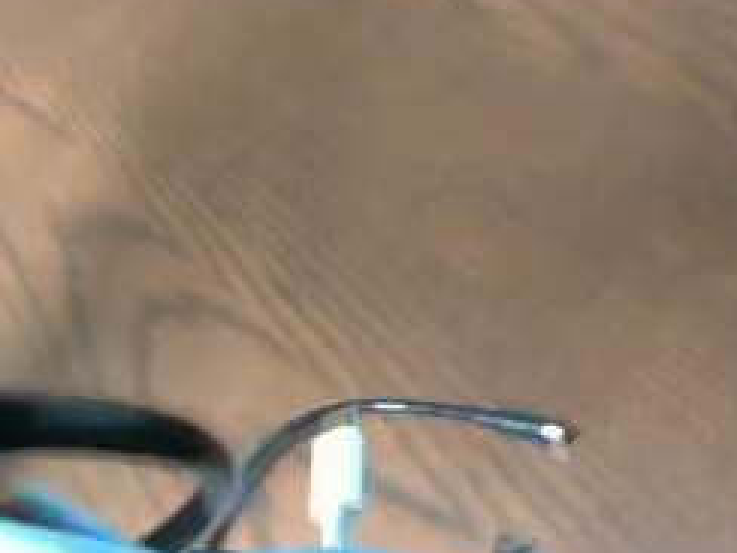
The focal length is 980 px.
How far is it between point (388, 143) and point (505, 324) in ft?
0.40

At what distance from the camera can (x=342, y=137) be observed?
479 mm

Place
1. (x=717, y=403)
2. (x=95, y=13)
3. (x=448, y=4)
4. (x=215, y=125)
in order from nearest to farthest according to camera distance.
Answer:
(x=717, y=403) < (x=448, y=4) < (x=215, y=125) < (x=95, y=13)

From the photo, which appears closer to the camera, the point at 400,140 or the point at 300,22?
the point at 400,140

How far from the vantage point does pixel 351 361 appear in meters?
0.41

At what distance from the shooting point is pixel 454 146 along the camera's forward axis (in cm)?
44.2

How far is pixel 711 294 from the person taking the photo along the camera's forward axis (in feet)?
1.15

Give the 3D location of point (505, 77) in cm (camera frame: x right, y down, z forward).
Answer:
(6.2, -9.0, 45.0)

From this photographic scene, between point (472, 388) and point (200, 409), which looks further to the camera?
point (200, 409)

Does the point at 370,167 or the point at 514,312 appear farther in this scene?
the point at 370,167

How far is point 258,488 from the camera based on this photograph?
15.57 inches

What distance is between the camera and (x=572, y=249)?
38.6 centimetres

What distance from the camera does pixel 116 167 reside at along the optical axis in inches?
21.61

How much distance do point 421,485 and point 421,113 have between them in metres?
0.18

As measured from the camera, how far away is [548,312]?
37.7cm

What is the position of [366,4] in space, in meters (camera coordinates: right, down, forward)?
(-0.002, -0.143, 0.523)

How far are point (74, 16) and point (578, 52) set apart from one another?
0.37 metres

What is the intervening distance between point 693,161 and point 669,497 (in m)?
0.13

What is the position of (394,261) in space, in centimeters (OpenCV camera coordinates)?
(1.0, -0.6, 42.3)

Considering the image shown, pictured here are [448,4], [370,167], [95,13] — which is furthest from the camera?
[95,13]

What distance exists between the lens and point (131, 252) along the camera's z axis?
0.51 meters

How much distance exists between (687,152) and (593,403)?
10.9cm

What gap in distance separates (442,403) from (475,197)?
0.312ft
